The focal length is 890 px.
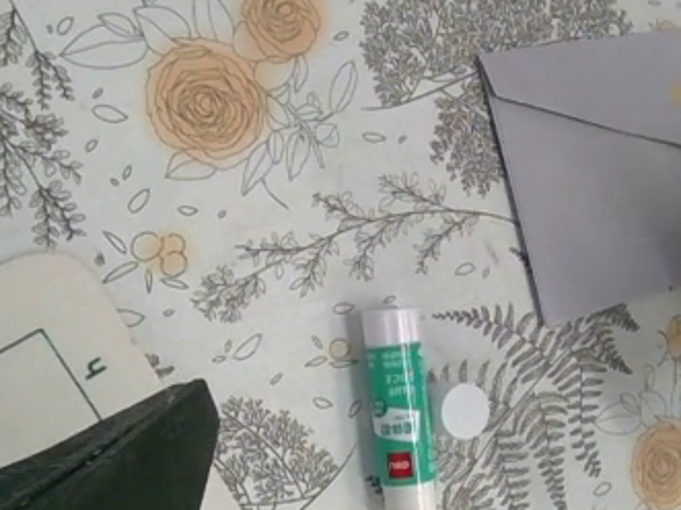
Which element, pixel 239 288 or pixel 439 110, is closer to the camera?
pixel 239 288

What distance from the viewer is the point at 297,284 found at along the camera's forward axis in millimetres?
305

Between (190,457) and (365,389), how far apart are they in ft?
0.57

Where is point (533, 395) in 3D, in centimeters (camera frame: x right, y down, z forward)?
(7.6, 5.5, 33.8)

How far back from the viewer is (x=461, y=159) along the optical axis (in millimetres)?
336

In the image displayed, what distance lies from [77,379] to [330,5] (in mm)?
152

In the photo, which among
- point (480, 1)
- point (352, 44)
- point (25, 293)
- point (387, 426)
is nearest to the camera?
point (25, 293)

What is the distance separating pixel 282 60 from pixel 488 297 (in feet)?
0.37

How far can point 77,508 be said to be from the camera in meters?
0.10

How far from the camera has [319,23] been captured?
31.8 centimetres

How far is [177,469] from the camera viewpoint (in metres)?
0.14

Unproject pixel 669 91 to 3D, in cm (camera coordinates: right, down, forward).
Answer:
(14.7, -7.3, 38.0)

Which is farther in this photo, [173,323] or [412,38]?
[412,38]

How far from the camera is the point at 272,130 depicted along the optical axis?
1.009ft

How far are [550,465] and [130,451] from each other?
0.828 feet

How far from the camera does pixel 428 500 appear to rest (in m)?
0.30

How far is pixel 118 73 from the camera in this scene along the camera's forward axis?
11.40 inches

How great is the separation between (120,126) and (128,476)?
18.7 centimetres

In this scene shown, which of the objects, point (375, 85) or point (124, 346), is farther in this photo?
point (375, 85)

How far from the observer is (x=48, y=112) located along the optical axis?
0.28m

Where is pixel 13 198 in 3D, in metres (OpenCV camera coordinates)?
(-0.093, -0.016, 0.274)

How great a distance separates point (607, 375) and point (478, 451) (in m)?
0.07

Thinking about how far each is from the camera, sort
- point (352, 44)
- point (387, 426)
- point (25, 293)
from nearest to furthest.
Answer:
1. point (25, 293)
2. point (387, 426)
3. point (352, 44)
